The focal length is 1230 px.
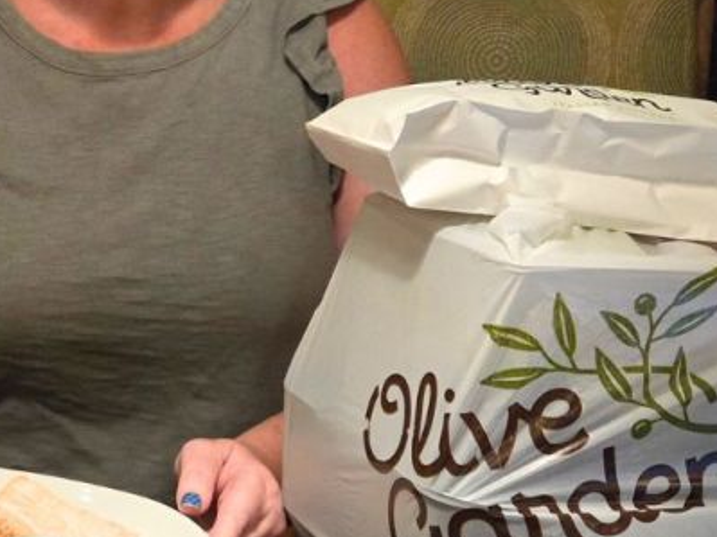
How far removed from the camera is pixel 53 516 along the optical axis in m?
0.82

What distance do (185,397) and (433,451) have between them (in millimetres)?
560

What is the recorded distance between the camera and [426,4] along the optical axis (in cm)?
140

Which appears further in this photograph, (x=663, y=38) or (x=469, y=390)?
(x=663, y=38)

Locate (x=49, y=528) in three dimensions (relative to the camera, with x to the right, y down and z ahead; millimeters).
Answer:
(-202, 169, 809)

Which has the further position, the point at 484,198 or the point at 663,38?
the point at 663,38

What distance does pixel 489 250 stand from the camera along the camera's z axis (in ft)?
2.19

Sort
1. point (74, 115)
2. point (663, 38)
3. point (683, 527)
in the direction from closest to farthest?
point (683, 527) < point (74, 115) < point (663, 38)

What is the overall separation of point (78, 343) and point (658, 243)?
0.63m

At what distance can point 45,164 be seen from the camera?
115cm

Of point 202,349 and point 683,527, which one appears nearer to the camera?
point 683,527

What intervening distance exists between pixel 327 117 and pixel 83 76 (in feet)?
1.54

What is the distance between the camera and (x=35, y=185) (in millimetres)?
1142

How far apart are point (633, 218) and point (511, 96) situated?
105 mm

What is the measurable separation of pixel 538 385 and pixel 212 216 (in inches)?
22.4

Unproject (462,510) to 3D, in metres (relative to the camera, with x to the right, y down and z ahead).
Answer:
(0.05, 0.13, 0.66)

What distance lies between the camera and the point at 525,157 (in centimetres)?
71

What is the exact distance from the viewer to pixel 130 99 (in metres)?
1.17

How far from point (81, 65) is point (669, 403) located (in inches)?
28.5

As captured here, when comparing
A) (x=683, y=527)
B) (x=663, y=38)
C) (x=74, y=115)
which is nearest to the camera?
(x=683, y=527)

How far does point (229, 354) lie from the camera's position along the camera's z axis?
46.6 inches

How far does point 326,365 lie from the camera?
788 mm

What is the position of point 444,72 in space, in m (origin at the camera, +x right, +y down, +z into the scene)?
(0.10, -0.23, 1.41)
